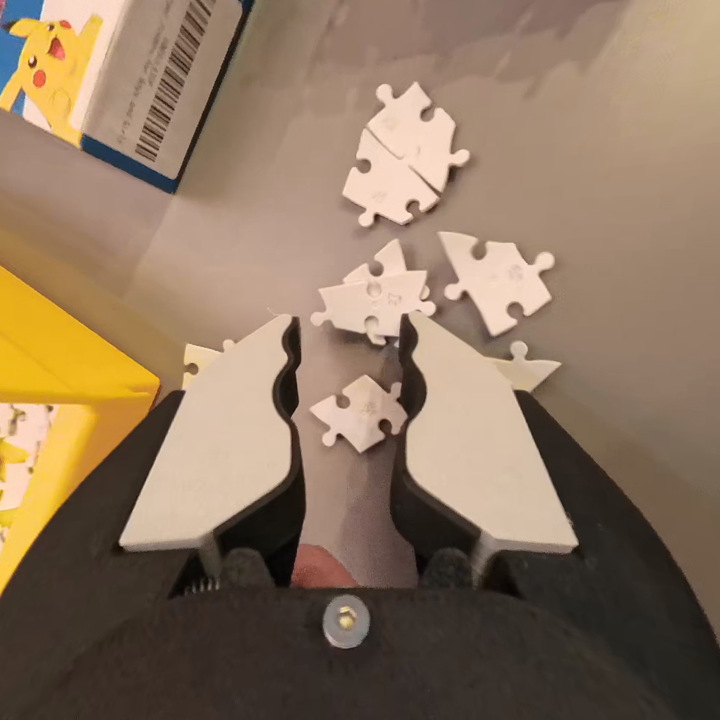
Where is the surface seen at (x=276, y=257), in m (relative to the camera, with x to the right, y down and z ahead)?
(-0.036, -0.044, 0.164)

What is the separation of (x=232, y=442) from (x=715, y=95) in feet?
0.562

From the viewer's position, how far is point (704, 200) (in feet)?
0.403

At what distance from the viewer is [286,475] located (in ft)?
0.237

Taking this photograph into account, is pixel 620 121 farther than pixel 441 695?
Yes

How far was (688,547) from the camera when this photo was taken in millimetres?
128

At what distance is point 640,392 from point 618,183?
0.225 feet

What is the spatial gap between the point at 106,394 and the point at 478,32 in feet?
0.608

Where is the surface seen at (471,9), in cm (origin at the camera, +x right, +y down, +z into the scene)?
(4.0, -12.6, 13.9)

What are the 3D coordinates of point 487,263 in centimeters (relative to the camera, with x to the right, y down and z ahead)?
(4.5, -3.4, 13.9)

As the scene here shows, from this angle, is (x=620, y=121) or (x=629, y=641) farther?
(x=620, y=121)

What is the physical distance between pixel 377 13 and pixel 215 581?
0.193 m

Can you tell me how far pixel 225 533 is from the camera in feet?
0.208

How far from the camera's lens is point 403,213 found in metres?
0.146

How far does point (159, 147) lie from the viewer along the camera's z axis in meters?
0.158

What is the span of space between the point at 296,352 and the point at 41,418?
165 mm

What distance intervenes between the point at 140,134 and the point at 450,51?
0.122 metres

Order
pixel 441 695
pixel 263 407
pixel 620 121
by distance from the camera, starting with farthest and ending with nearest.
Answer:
1. pixel 620 121
2. pixel 263 407
3. pixel 441 695

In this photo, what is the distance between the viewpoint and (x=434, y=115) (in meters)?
0.142

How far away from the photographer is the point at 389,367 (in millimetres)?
152

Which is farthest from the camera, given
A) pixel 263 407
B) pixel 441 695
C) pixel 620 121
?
pixel 620 121

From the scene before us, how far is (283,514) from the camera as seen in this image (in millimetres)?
71
